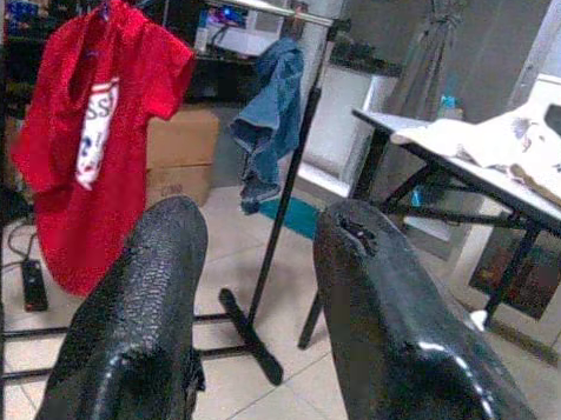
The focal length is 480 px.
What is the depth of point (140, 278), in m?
0.07
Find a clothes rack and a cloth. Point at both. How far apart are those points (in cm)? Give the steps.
Clothes rack: pixel (256, 350), depth ≈ 123.0 cm
Cloth: pixel (114, 73), depth ≈ 86.2 cm
Difference across the image ≈ 68.5 cm
Depth difference = 123.0 - 86.2 = 36.8 cm
Total distance = √(difference across the image² + depth difference²) = √(68.5² + 36.8²) = 77.8 cm
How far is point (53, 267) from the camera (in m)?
1.03
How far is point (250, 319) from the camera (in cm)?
128.3
